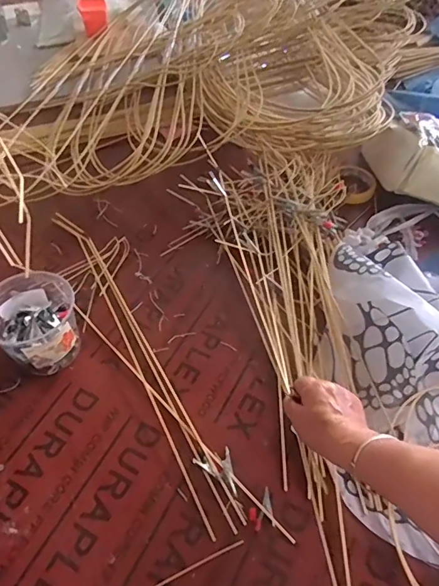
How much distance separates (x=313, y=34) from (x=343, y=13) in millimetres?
76

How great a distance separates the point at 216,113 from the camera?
865 millimetres

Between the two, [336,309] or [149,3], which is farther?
[149,3]

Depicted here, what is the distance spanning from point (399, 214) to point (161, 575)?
0.691 meters

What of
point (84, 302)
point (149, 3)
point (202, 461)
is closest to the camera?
point (202, 461)

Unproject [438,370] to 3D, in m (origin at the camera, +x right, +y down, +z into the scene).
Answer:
(0.293, 0.104, 0.617)

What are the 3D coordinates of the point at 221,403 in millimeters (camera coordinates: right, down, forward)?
(2, 149, 625)

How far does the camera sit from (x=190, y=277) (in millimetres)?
769

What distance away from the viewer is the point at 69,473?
56.8cm

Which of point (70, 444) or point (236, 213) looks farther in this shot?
point (236, 213)

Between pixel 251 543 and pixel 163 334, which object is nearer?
pixel 251 543

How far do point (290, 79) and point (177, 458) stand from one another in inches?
35.86

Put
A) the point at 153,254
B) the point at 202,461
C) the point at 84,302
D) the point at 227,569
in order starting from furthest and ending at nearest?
1. the point at 153,254
2. the point at 84,302
3. the point at 202,461
4. the point at 227,569

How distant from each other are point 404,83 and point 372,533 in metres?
1.052

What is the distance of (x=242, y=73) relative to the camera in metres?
0.878

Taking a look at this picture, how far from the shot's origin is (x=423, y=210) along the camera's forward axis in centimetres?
86.0

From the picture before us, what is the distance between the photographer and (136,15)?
48.91 inches

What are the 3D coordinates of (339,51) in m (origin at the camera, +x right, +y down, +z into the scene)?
(0.240, -0.483, 0.921)

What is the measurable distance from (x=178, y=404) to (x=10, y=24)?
47.95 inches

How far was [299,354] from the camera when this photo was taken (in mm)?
652

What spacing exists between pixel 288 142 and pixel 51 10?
0.950 meters

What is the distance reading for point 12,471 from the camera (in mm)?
568

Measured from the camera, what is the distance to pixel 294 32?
3.363ft
